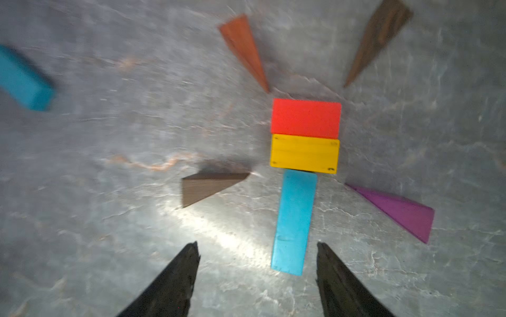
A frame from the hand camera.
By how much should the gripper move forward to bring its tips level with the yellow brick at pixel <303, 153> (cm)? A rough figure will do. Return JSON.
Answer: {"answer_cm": 8}
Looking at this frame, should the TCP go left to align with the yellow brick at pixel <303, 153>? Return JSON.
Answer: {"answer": false}
